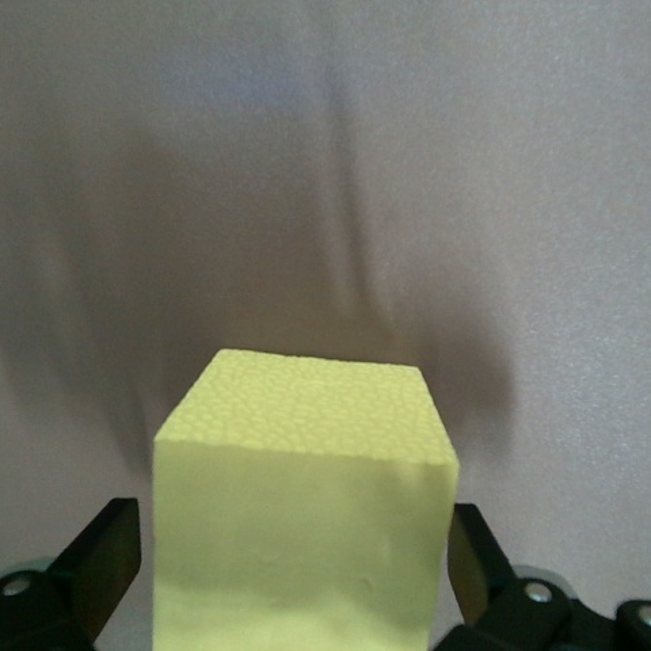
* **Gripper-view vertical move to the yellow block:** up
